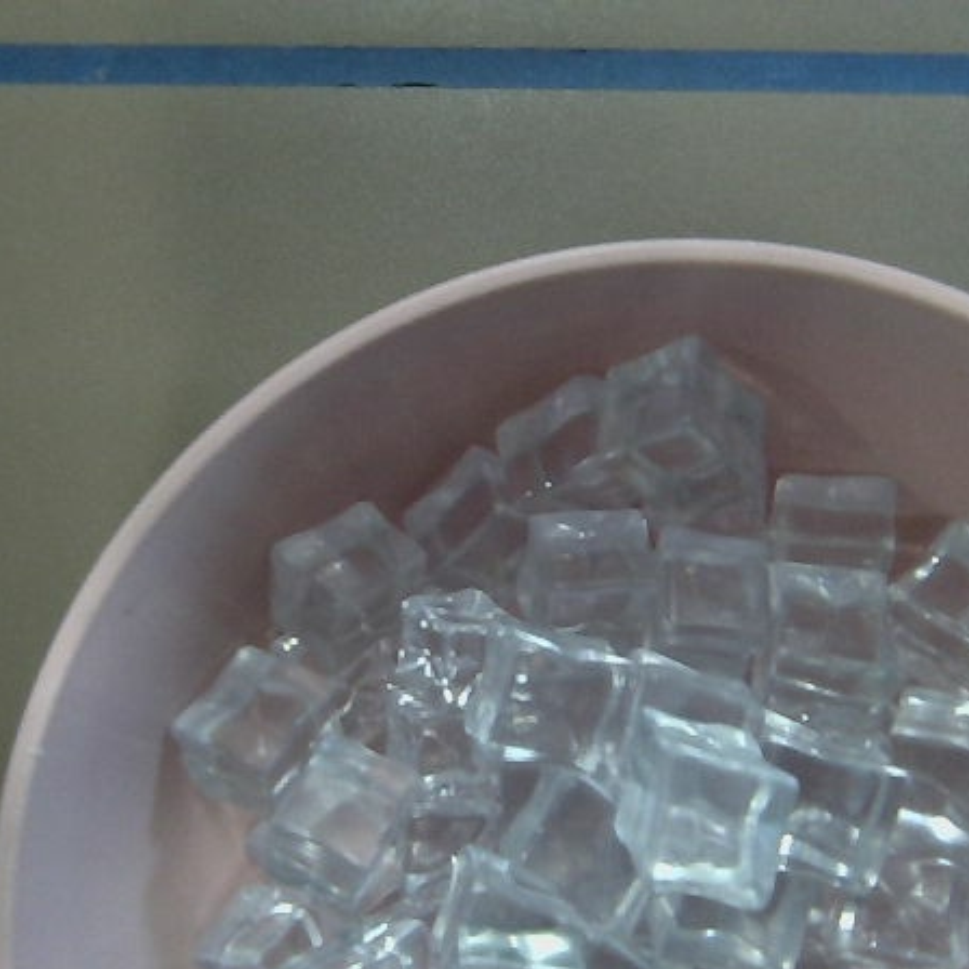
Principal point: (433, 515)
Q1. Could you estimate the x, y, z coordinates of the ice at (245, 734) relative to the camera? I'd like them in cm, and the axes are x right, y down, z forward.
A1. (-3.5, 4.1, 18.7)

